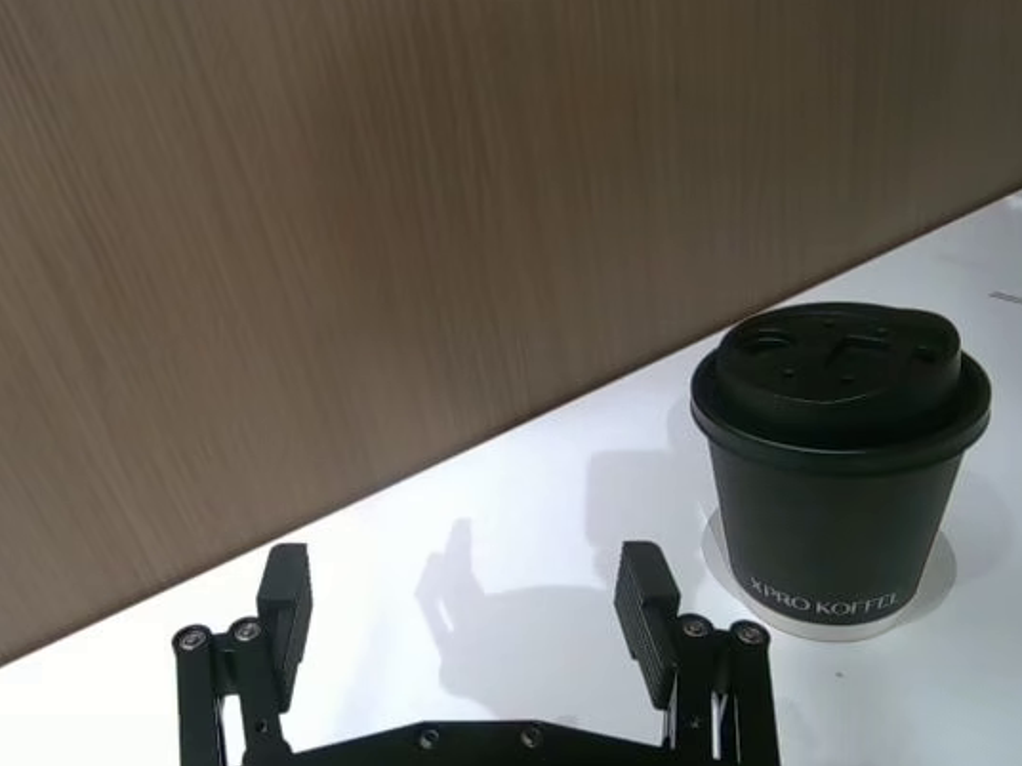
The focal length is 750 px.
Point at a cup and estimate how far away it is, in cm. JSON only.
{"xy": [839, 410], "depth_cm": 21.4}
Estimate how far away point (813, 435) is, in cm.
21.8
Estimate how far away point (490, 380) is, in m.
0.43
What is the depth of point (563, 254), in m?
0.42
